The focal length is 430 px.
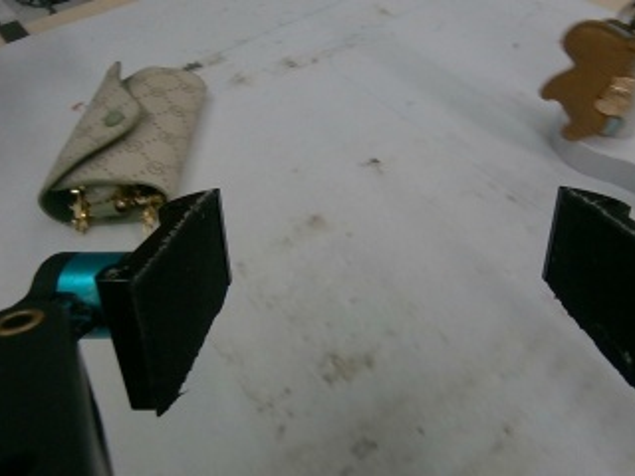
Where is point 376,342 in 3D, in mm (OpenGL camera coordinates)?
(24, -42, -172)

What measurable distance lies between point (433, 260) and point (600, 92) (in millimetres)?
110

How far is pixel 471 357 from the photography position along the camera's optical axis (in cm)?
16.3

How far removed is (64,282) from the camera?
8.3 cm

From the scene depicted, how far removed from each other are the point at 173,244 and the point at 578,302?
0.086 meters

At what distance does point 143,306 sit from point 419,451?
0.377ft

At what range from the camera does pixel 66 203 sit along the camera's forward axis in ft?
0.753

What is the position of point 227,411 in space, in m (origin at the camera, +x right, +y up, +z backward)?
(-0.033, -0.065, -0.164)

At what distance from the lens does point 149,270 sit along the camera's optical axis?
0.248ft

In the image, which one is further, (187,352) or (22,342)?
(187,352)

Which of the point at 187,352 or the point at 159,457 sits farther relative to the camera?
the point at 159,457

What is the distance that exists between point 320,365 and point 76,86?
0.914 feet

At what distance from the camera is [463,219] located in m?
0.205

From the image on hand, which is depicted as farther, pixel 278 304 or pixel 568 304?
pixel 278 304

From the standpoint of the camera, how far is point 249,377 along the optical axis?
0.560ft

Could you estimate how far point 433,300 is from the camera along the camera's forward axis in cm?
18.0

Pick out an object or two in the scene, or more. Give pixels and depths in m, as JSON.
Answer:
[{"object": "pouch", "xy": [131, 127], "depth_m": 0.234}, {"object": "brown figure-shaped charm", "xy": [592, 76], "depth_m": 0.186}, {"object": "white stand", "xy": [628, 169], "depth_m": 0.199}]

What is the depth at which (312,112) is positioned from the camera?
0.890 feet
